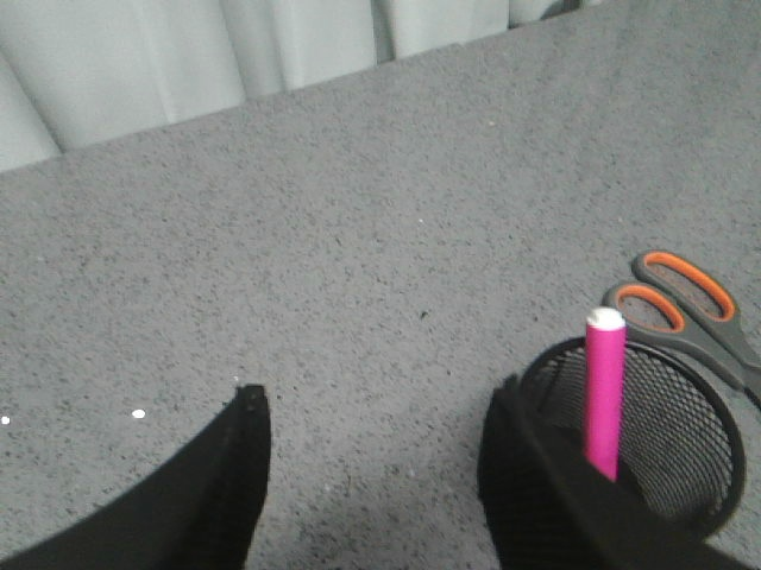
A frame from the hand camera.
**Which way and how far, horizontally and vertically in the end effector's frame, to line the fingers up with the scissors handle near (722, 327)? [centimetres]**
right 22, down 10

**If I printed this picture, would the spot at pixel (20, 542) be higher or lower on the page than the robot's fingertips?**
lower

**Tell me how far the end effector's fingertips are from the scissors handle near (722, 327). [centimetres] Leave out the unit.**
33

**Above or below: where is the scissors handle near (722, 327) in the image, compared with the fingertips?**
above

